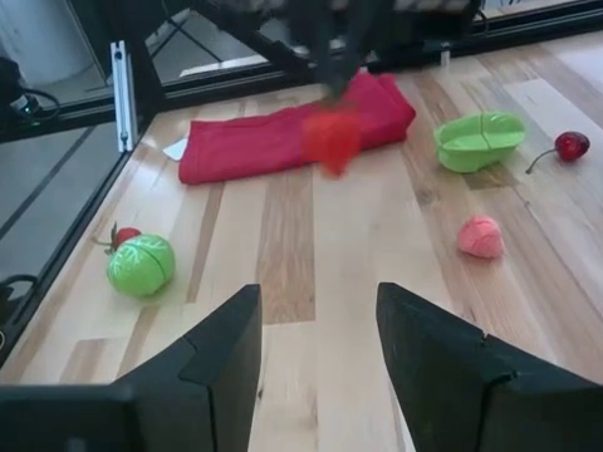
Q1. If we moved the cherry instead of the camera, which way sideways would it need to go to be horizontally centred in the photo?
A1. Left

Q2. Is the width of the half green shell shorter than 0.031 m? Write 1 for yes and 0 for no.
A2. 0

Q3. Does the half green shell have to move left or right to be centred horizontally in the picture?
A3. Left

